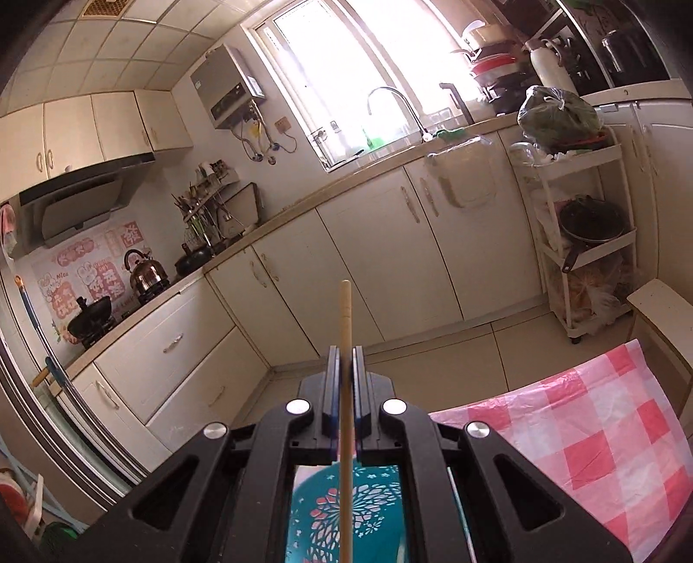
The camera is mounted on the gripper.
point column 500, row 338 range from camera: 94 centimetres
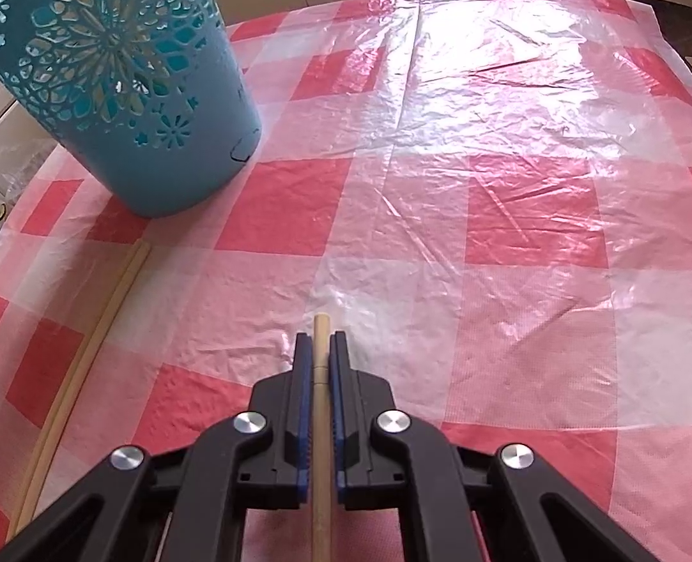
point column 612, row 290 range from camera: 11 centimetres
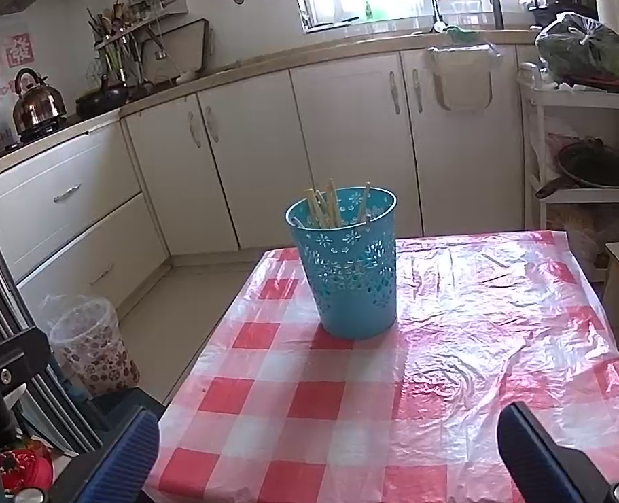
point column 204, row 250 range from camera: 180 centimetres
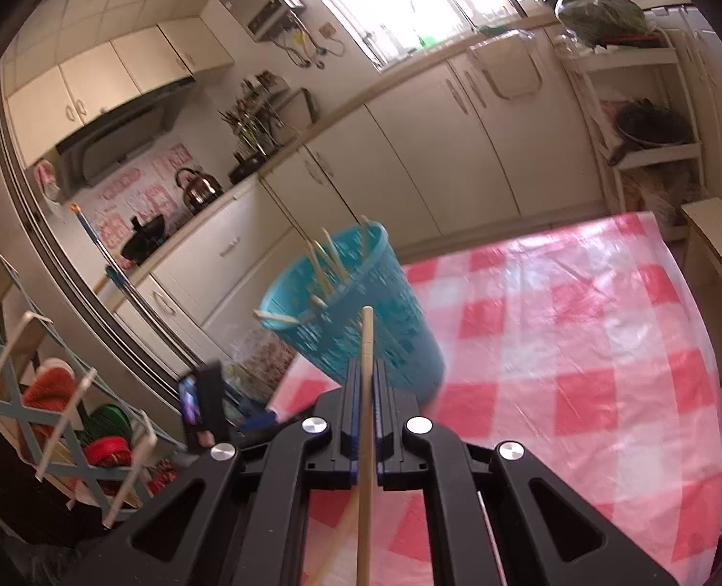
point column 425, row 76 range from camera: 80 centimetres
